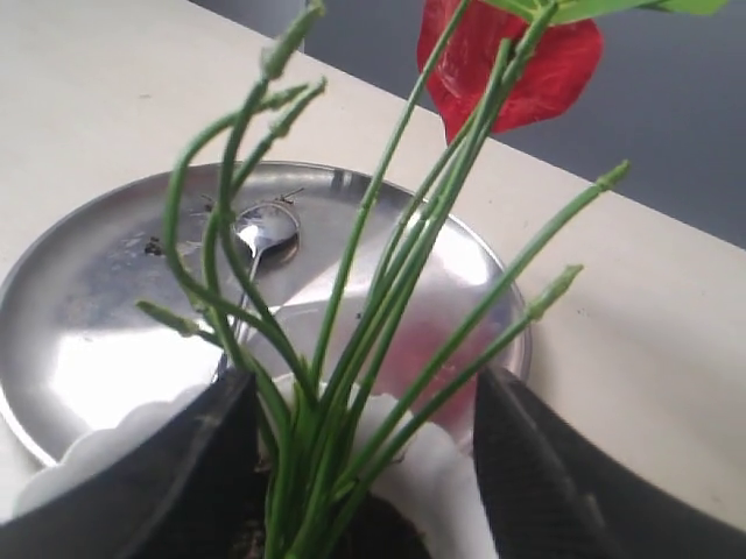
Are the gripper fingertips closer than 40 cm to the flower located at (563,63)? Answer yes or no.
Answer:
Yes.
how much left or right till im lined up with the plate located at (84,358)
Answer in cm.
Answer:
Left: 12.9 cm.
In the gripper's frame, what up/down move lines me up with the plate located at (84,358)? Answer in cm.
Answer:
Down: 6.3 cm.
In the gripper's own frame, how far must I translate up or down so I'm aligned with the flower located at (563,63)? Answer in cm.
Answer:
Up: 6.4 cm.
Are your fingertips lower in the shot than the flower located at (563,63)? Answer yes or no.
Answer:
Yes.
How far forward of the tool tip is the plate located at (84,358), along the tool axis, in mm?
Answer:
131 mm.
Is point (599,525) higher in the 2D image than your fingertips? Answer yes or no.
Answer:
No.
